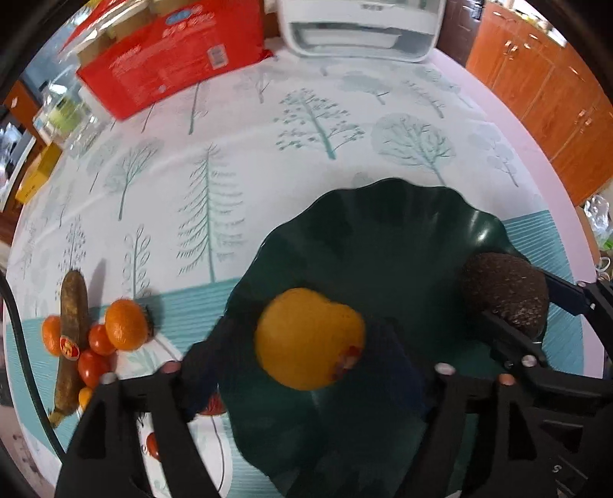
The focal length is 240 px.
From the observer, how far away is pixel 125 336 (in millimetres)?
125

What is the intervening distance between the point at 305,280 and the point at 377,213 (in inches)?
2.61

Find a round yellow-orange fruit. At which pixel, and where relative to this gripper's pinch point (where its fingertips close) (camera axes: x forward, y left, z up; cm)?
[308, 339], offset (-3.2, -0.2, 0.0)

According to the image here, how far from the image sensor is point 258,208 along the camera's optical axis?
182mm

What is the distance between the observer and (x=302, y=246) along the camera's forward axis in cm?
14.7

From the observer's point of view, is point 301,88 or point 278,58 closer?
point 301,88

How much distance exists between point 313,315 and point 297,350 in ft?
0.06

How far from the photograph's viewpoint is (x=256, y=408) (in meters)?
0.12

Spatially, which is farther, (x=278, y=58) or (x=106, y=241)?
(x=278, y=58)

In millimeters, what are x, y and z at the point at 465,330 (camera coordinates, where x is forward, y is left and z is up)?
(133, -113, -50)

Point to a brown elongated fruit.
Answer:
(71,345)

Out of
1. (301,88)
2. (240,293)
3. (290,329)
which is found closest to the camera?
(290,329)

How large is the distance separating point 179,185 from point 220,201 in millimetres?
55

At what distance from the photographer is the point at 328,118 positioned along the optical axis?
0.21m

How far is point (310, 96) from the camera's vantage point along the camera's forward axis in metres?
0.23

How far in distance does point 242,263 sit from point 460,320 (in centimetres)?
16.3

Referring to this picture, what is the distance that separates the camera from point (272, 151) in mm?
202

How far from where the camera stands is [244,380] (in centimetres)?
12.0

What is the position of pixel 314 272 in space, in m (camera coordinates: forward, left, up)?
(0.148, -0.006, -0.008)
